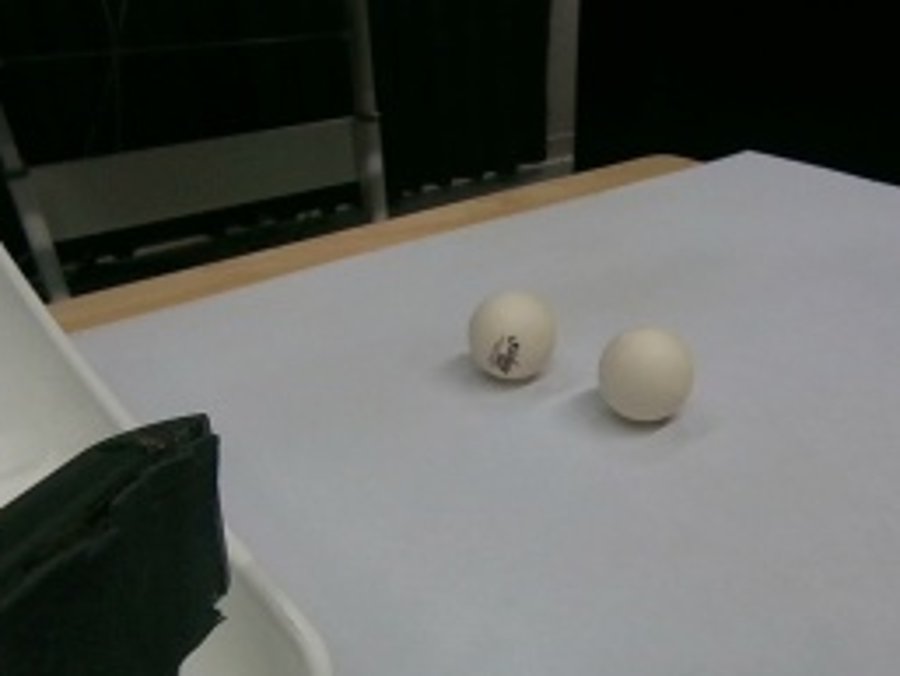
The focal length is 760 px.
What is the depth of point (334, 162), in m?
1.888
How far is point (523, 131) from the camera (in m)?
2.780
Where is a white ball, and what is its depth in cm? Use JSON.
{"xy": [646, 369], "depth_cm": 30.6}
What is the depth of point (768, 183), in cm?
62.6
